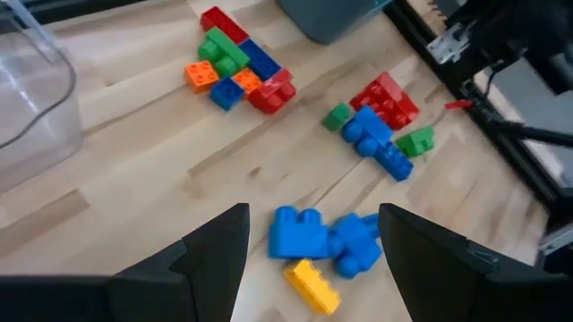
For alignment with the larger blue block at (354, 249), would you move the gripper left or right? Right.
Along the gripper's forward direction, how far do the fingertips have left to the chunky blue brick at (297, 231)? About 7.4 in.
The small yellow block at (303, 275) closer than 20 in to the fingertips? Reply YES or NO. YES.
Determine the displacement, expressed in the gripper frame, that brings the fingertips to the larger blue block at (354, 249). 2.7 in to the right / 6.5 in down / 7.9 in forward.
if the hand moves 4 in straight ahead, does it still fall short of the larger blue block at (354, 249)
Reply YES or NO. YES.
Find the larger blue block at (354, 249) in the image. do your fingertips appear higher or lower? Higher.
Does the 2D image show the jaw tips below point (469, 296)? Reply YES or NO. NO.
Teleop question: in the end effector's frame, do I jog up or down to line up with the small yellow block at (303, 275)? Down.
